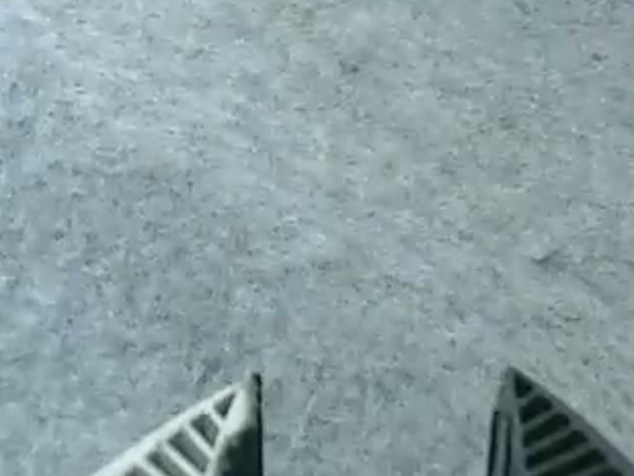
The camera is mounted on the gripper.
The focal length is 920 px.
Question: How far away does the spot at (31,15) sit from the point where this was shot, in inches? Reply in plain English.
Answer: The estimated depth of the spot at (31,15) from the camera is 11.2 inches.

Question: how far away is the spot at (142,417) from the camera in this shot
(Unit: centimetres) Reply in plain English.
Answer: The spot at (142,417) lies at roughly 20.9 centimetres from the camera.

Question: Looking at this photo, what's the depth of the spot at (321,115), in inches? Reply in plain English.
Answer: Measured from the camera, the spot at (321,115) is 10.9 inches away.

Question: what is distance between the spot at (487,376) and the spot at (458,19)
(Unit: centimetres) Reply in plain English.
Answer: Measured point to point, the spot at (487,376) and the spot at (458,19) are 14.2 centimetres apart.

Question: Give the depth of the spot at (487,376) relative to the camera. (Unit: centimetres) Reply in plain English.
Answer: Along the camera's viewing axis, the spot at (487,376) is 23.1 centimetres out.

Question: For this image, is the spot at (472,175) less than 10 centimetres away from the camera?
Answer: No.

